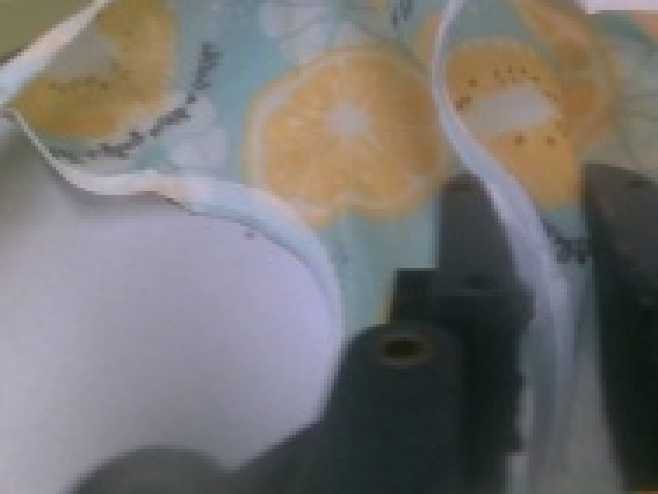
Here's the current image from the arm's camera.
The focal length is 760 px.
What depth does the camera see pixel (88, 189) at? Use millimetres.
187 millimetres

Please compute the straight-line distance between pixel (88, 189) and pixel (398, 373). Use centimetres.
13.6 centimetres

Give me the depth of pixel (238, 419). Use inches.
6.0 inches

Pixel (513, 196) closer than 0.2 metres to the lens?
yes

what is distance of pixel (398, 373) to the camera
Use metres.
0.068 metres

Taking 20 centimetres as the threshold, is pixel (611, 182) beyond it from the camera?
no

